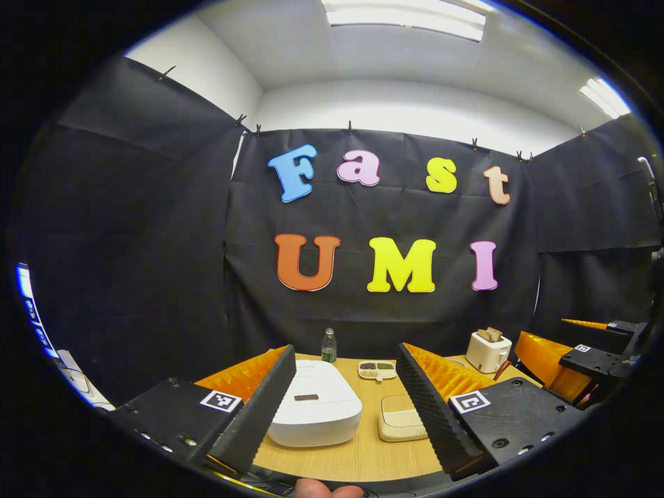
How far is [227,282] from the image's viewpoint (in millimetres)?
1009

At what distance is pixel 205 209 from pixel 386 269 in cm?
91.2

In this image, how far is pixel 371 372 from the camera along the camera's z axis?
726 mm

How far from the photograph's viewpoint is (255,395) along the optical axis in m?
0.076

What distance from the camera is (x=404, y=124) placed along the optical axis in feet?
3.978

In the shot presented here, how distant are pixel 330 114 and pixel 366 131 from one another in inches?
21.45

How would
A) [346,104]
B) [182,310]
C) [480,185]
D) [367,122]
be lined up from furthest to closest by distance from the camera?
[346,104]
[367,122]
[480,185]
[182,310]

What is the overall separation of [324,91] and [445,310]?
1.993 m

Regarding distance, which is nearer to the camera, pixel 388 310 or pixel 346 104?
pixel 388 310

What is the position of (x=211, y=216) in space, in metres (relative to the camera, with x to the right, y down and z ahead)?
(-0.573, -0.172, 0.920)

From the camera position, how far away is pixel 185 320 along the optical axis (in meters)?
0.752

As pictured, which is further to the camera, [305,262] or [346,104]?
[346,104]

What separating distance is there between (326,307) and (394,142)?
101.8 centimetres

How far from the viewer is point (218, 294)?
95.1 centimetres

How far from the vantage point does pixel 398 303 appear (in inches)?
38.98

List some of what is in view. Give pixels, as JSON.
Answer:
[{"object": "rice cooker", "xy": [316, 413]}, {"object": "table", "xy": [355, 460]}]

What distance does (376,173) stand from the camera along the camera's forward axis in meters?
1.025

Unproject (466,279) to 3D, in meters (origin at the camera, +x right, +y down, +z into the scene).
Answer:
(0.652, 0.166, 0.922)
